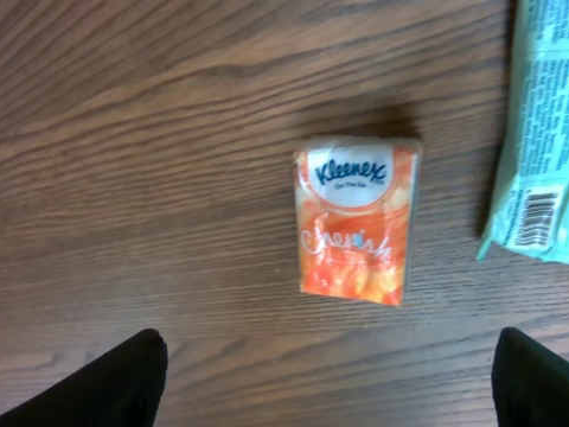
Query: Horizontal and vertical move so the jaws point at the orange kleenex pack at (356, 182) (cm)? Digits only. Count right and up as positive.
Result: [1.5, 1.5]
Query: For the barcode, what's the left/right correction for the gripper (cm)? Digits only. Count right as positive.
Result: 8.5
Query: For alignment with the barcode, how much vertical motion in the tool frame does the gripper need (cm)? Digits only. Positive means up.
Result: 1.1
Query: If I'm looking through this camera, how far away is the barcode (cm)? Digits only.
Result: 14.7
